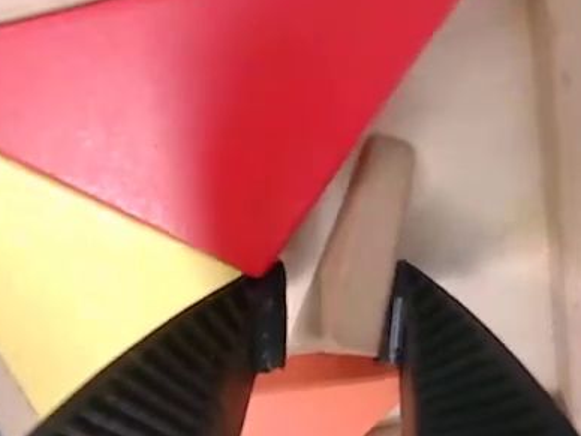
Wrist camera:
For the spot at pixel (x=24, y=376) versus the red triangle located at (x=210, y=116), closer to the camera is the red triangle located at (x=210, y=116).
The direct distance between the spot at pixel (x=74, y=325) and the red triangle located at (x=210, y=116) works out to 5.2 cm.
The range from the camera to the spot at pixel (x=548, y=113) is 10.8 cm.
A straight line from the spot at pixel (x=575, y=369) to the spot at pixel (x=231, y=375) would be 7.6 cm long.
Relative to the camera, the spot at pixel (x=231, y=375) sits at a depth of 10.3 cm.
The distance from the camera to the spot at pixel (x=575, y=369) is 14.0 cm.
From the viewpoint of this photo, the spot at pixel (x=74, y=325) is 13.0 cm away.
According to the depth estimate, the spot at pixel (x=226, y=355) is 10.3 cm from the camera.
